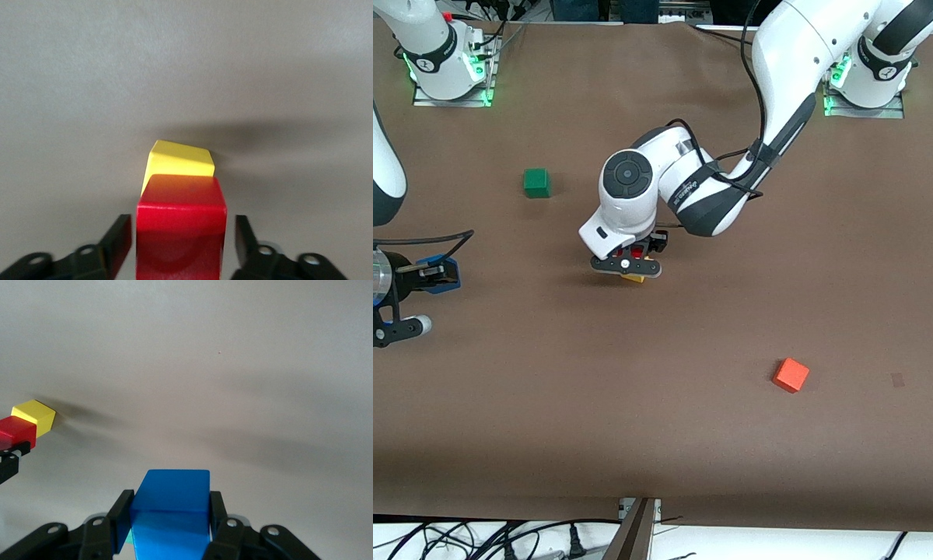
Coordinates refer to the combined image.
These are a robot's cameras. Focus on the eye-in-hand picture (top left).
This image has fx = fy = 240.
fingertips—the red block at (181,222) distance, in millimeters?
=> Looks like 37 millimeters.
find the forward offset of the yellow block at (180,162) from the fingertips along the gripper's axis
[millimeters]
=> 9 millimeters.
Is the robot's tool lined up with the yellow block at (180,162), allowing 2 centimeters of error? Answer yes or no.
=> no
